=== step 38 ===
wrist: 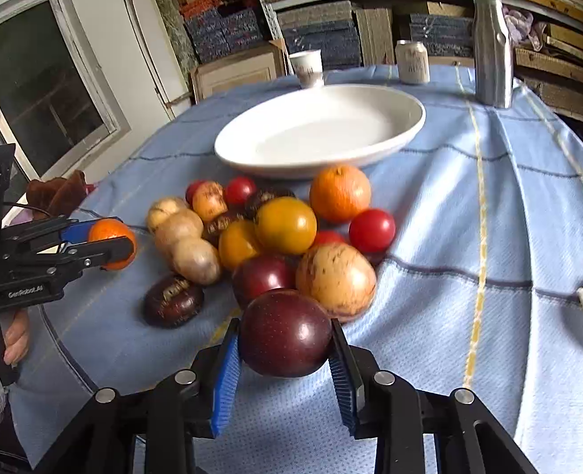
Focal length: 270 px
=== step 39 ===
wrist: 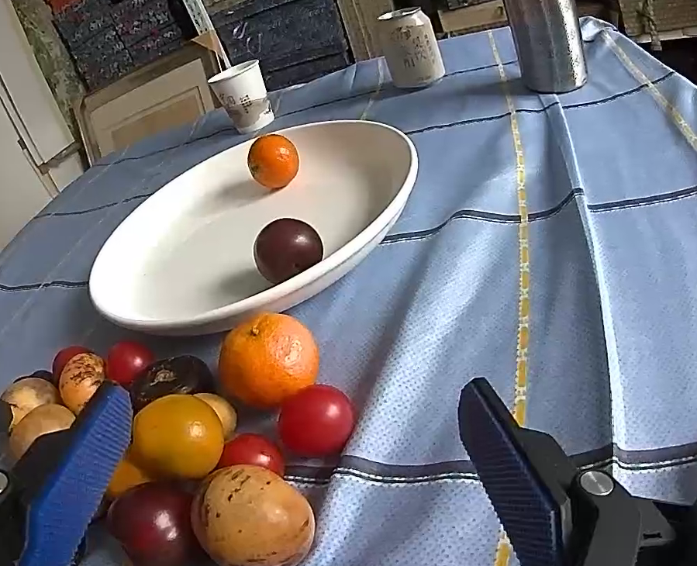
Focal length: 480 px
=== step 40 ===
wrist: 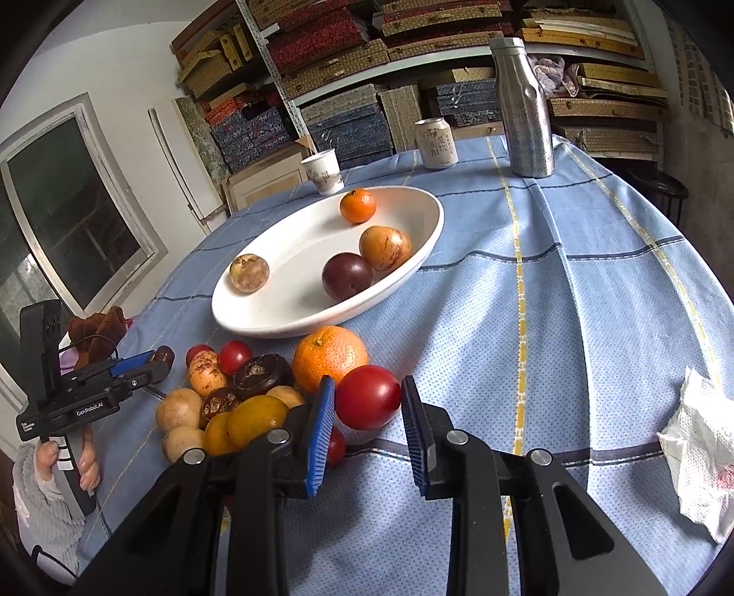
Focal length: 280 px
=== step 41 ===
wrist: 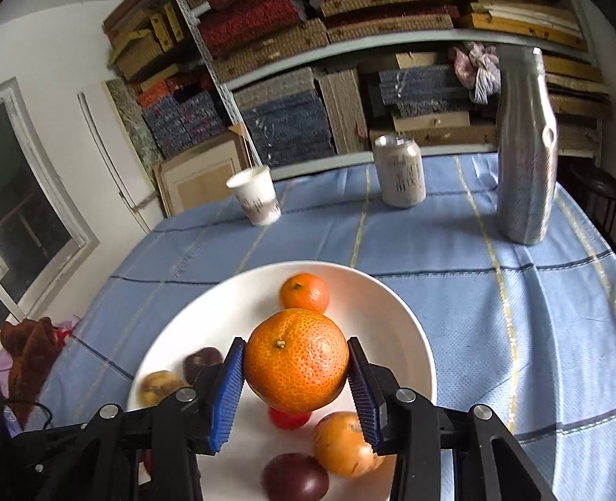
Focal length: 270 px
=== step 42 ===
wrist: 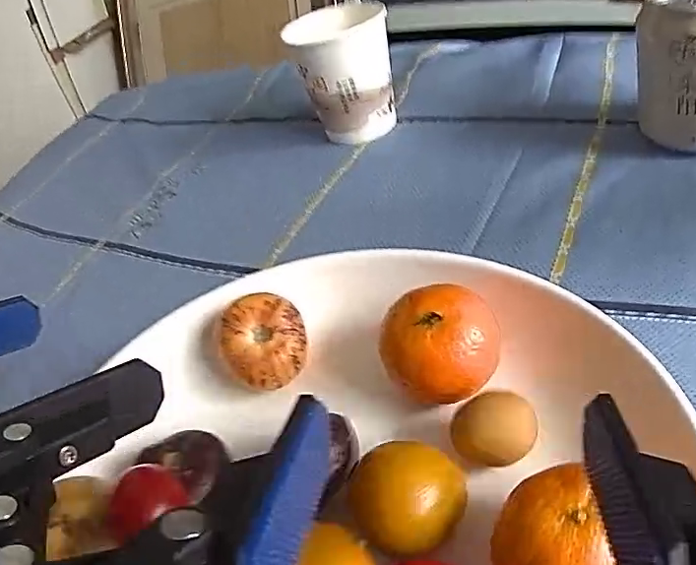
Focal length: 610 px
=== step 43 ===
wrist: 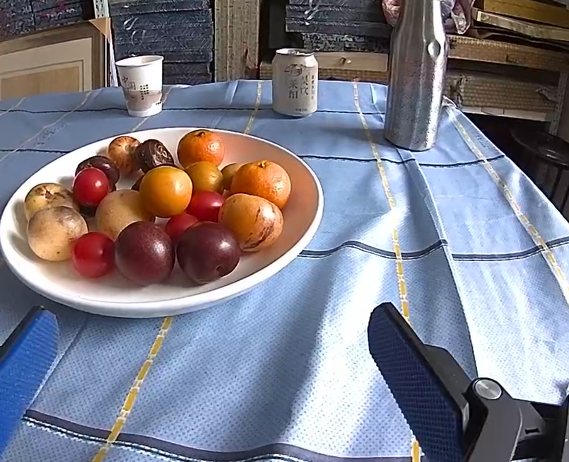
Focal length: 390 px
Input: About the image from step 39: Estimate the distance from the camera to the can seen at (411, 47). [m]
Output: 0.484 metres
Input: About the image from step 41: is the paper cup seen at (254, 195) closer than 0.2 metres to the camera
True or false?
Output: False
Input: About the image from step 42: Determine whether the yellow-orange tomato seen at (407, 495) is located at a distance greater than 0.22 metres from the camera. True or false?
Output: False
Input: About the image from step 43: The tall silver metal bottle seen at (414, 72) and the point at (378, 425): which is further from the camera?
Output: The tall silver metal bottle seen at (414, 72)
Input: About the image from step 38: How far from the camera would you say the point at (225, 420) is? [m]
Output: 0.069 metres
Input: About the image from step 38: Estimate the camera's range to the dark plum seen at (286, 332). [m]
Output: 0.097 metres
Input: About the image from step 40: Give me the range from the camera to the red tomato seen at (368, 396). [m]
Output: 0.114 metres
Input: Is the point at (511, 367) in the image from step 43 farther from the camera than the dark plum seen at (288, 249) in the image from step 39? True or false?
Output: False
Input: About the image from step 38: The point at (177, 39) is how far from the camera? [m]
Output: 1.310 metres
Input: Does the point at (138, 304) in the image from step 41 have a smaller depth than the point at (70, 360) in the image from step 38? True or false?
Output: False
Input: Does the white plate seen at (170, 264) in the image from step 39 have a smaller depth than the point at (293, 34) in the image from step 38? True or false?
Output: True
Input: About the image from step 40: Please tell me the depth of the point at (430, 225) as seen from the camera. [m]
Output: 0.248 metres
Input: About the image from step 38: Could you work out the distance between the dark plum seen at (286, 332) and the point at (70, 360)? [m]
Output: 0.200 metres
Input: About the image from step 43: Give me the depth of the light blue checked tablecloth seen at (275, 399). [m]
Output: 0.187 metres
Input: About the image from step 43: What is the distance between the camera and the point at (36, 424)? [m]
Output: 0.155 metres
